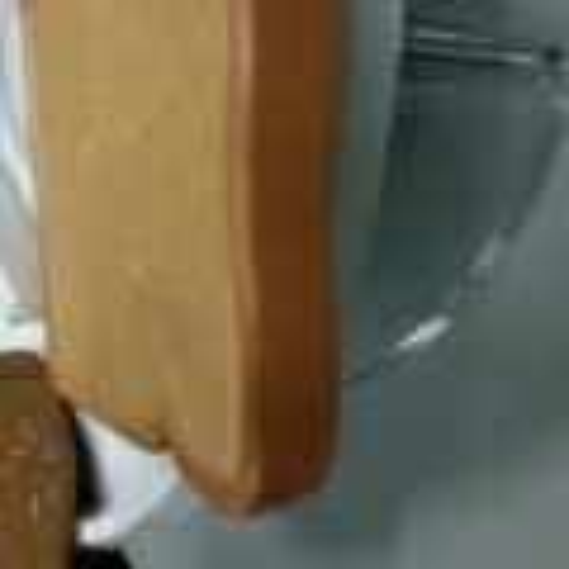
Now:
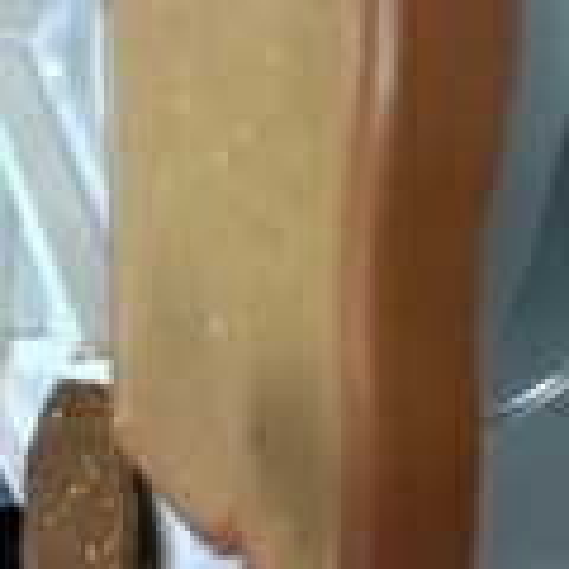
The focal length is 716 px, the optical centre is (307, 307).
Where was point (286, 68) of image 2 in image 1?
[178, 58]
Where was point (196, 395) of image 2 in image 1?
[124, 328]
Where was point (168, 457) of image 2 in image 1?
[103, 387]
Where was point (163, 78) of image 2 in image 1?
[79, 70]
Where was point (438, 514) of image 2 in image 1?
[307, 376]
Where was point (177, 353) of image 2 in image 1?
[106, 297]
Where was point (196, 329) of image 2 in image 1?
[121, 274]
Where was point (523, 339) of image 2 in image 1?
[408, 291]
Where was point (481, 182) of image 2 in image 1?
[321, 136]
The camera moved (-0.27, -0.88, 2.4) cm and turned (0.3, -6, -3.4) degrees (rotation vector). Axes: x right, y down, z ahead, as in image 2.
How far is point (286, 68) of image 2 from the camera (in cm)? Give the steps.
In image 1: (178, 58)
Lens distortion: small
With the camera's turn undone = (178, 58) rotated by (-0.3, 6, 3.4) degrees = (269, 60)
Shift in x = 269 − 286 = -17 px
Pixels from centre = 269 − 307 = -38 px
Depth = (focal length × move right − pixels from centre × move ahead) / shift = (716 × (-0.27) − (-38) × 2.4) / (-17) = (-193.32 − (-91.2)) / (-17) = -102.12 / (-17) = 6.0 cm
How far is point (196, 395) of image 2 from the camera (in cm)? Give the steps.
In image 1: (124, 328)
Lens distortion: small
With the camera's turn undone = (124, 328) rotated by (-0.3, 6, 3.4) degrees = (201, 323)
Shift in y = 323 − 395 = -72 px
Pixels from centre = 323 − 307 = 16 px
Depth = (focal length × move down − pixels from centre × move ahead) / shift = (716 × (-0.88) − 16 × 2.4) / (-72) = (-630.08 − 38.4) / (-72) = -668.48 / (-72) = 9.3 cm
